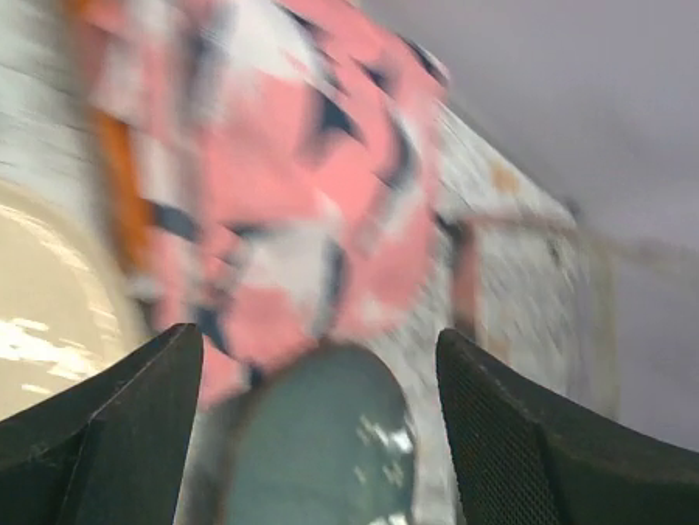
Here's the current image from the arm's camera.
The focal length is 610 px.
How much farther away does the point at (6,224) sit than the point at (156,413)?
176mm.
Is it the point at (398,519) or the point at (486,72) that's farther from the camera?
The point at (486,72).
Does the point at (682,385) appear closer to the camera than the point at (196,233) in this picture? Write 1 for yes and 0 for no.
0
the depth at the point at (126,17)?
280mm.
